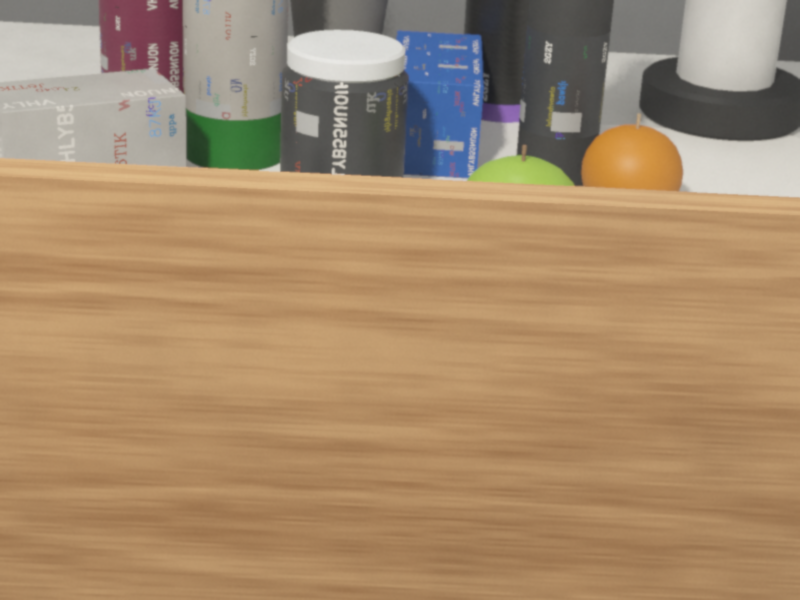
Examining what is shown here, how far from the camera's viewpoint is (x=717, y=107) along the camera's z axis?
125.0cm

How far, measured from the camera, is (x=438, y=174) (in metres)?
1.150

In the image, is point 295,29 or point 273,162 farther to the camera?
point 295,29

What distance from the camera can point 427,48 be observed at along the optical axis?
1204mm

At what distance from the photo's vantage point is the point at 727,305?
614mm

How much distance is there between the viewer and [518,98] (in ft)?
4.170

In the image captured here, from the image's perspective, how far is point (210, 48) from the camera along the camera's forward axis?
110.3cm

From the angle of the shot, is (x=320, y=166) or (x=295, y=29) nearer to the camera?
(x=320, y=166)

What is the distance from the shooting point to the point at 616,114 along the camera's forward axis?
4.319 feet

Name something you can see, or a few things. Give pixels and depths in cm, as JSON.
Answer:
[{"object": "jar", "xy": [344, 105], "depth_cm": 100.3}]

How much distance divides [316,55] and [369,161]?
7.8 cm

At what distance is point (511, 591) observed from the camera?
2.201ft

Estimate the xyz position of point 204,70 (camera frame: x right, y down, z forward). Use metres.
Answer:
(-0.140, -0.165, 1.112)

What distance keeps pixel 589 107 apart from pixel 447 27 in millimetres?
537

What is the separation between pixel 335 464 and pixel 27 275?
0.147 metres

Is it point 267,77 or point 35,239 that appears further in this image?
point 267,77

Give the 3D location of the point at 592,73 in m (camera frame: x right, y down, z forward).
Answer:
(0.137, -0.162, 1.106)

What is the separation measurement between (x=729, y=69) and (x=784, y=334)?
2.255ft
